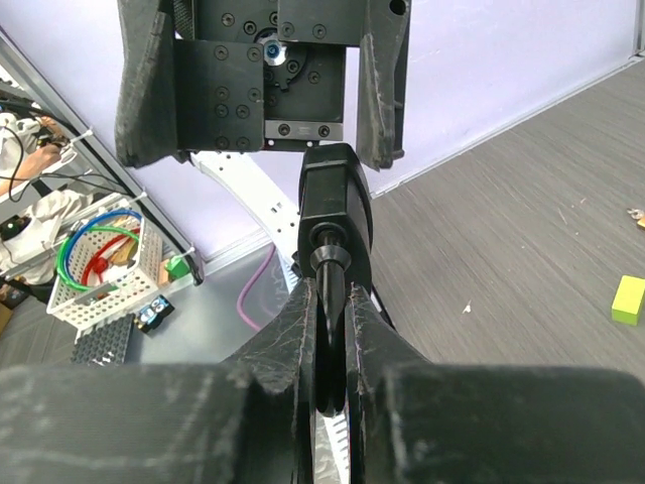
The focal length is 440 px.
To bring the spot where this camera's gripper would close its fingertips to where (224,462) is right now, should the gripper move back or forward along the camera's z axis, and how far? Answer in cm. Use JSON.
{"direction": "back", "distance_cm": 11.1}

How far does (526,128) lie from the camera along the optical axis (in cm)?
78.5

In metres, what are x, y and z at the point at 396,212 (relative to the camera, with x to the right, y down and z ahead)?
(0.133, -0.053, 0.772)

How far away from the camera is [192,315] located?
0.801m

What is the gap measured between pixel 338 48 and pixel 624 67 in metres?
0.847

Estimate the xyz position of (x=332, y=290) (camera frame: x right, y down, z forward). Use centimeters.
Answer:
(0.3, 1.5, 13.2)

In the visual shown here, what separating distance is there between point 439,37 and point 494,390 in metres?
0.837

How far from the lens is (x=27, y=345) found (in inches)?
88.50

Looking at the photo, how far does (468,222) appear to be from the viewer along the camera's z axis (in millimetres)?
686

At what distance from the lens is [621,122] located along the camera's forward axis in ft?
2.278

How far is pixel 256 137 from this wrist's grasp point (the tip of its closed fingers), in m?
0.098

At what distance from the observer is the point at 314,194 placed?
0.522ft

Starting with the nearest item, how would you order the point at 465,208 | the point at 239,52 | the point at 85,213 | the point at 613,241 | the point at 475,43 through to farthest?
the point at 239,52 → the point at 613,241 → the point at 465,208 → the point at 475,43 → the point at 85,213

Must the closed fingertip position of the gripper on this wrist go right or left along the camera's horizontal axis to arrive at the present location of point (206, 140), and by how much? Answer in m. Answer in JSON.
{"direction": "left", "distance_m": 0.059}

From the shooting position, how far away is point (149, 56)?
153 mm

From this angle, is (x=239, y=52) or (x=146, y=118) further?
(x=239, y=52)

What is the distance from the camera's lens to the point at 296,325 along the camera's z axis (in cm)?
10.4

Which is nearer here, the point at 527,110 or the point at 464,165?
the point at 464,165

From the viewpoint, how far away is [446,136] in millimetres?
875

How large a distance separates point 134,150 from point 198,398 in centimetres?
11.9

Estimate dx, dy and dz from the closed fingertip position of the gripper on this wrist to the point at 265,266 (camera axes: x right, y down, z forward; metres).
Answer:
(-0.107, 0.028, 0.657)

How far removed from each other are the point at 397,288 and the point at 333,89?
1.546 ft

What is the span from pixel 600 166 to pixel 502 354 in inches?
13.99

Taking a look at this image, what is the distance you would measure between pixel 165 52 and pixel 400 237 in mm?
594

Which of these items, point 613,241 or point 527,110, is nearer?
point 613,241

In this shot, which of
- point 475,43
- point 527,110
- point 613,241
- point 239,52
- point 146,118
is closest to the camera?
point 146,118

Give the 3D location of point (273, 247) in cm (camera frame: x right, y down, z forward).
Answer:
(-9.2, 1.1, 83.7)
